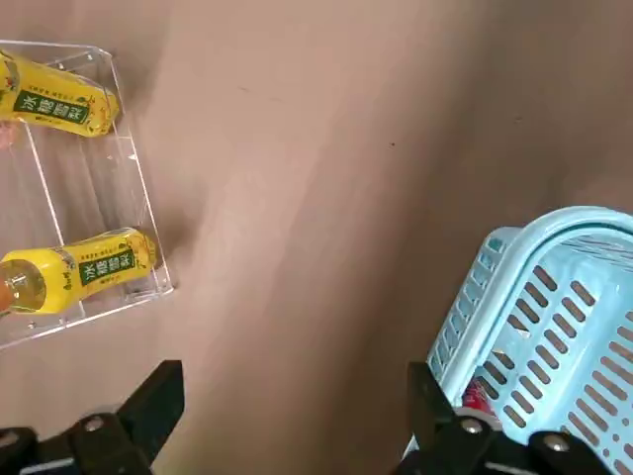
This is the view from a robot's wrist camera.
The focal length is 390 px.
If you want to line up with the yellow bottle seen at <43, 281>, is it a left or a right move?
left

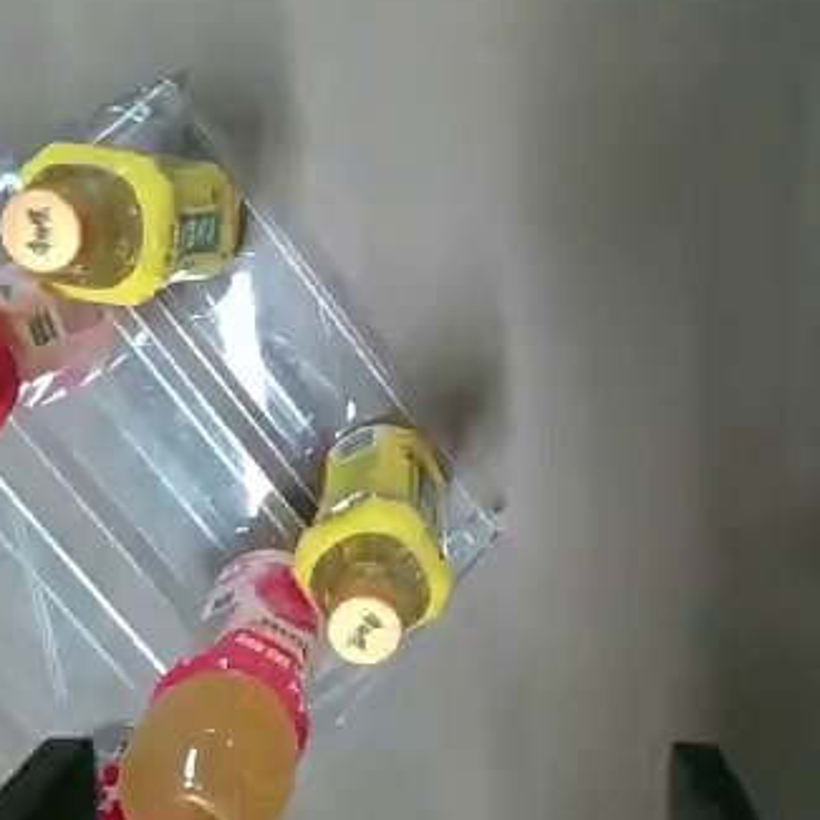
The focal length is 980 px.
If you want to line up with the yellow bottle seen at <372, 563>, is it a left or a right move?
left

